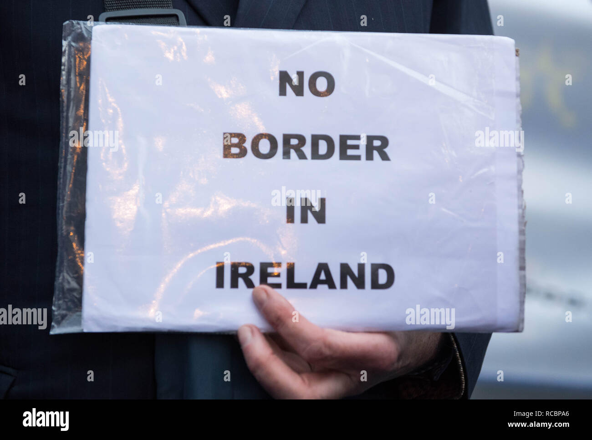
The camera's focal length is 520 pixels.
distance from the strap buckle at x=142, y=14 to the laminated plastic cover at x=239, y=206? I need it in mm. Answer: 150 mm
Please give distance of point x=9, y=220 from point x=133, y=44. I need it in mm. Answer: 156 mm
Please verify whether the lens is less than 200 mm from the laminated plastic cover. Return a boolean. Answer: false
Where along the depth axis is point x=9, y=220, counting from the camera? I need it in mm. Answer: 379 mm
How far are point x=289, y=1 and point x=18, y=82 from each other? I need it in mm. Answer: 205 mm
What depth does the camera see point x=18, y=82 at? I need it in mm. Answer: 376 mm
